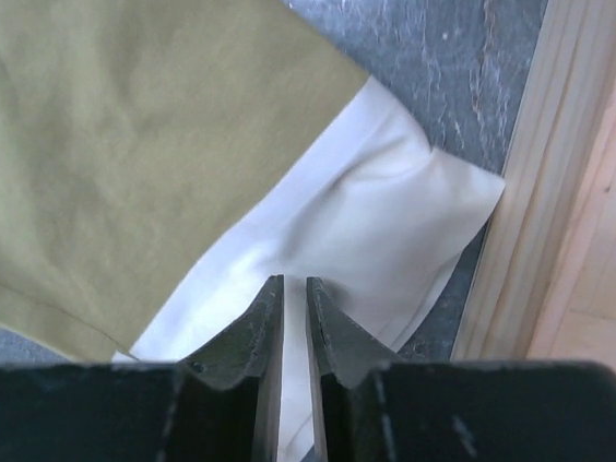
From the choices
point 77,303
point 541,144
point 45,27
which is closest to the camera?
point 541,144

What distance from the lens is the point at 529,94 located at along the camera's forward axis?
0.137 metres

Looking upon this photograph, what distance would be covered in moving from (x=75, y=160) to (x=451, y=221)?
13.6 cm

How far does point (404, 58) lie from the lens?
140 mm

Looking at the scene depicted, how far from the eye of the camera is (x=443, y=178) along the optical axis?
0.141 metres

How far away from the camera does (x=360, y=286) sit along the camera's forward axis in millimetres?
153

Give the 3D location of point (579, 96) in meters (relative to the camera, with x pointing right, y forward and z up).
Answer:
(0.068, 0.107, 0.034)

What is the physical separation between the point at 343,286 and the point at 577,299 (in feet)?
0.274

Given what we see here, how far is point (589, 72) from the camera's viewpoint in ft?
0.343

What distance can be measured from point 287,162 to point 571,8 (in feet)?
0.304

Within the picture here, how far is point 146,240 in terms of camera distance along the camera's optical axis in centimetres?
15.8

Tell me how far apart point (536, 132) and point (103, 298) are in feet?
0.532

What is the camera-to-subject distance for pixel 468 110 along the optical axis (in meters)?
0.143

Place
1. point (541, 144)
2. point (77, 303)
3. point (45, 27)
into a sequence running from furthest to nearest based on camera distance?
point (77, 303)
point (45, 27)
point (541, 144)

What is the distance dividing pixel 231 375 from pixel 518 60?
13.2 centimetres

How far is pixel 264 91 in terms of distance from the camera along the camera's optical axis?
0.461ft

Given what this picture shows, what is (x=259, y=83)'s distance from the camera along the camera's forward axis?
0.140m

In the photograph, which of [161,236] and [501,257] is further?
[161,236]

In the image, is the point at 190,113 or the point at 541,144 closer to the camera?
the point at 541,144

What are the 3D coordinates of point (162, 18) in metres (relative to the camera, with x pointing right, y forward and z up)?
(-0.048, 0.138, 0.070)

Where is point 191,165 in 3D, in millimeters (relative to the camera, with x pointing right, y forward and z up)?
(-41, 150, 23)

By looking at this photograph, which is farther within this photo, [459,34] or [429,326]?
[429,326]

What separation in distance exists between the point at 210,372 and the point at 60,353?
132mm
